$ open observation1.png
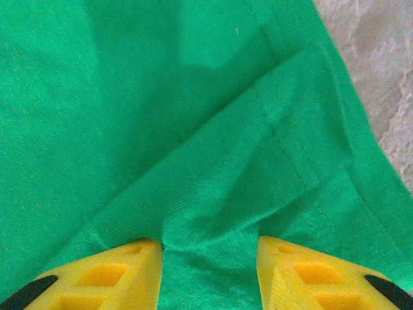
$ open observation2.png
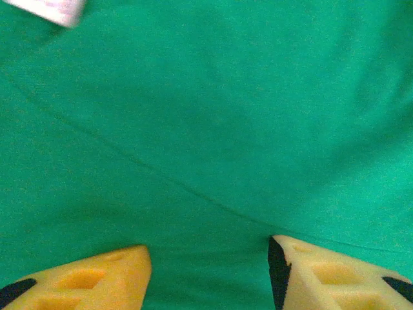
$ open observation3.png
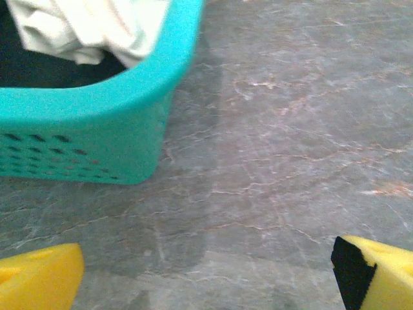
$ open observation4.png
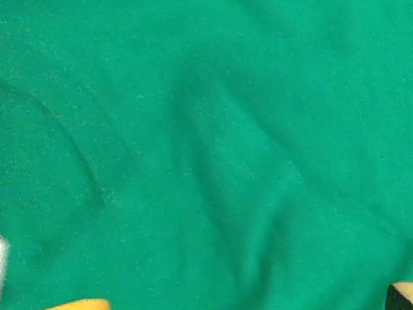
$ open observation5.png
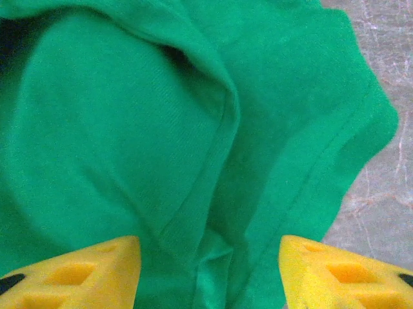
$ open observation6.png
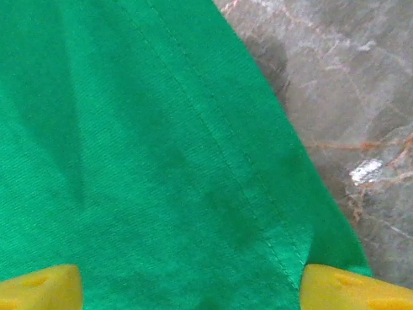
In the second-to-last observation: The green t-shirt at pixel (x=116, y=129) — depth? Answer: 9.5 centimetres
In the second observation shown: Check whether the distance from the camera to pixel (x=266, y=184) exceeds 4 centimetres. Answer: Yes
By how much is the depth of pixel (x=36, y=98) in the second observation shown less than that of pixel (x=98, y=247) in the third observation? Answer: 6.9 centimetres
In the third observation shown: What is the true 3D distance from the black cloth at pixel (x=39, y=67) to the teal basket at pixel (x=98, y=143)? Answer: 10.6 centimetres
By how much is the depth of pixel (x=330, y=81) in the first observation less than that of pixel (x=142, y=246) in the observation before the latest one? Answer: 2.2 centimetres
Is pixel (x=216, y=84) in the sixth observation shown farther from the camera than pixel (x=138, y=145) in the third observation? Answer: No
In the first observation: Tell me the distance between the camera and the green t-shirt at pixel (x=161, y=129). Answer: 9.0 centimetres
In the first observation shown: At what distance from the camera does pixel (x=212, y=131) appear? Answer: 8.8 centimetres
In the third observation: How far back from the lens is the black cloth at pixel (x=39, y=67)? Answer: 16.7 centimetres
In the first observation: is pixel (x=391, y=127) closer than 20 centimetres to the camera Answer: Yes
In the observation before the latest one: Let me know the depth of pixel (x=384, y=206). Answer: 10.8 centimetres
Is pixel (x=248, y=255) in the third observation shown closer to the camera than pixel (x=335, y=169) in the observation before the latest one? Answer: No
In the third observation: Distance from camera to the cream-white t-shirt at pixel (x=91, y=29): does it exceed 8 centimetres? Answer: Yes
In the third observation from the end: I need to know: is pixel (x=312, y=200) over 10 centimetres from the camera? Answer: Yes
